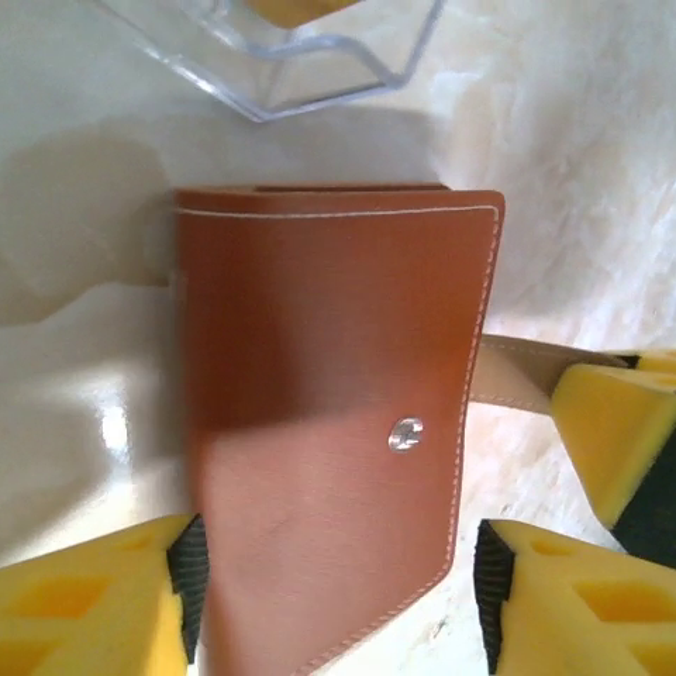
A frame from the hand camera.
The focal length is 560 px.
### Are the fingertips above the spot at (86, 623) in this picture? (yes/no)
Yes

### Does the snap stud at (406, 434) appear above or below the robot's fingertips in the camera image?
Above

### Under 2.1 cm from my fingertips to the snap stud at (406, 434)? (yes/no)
No

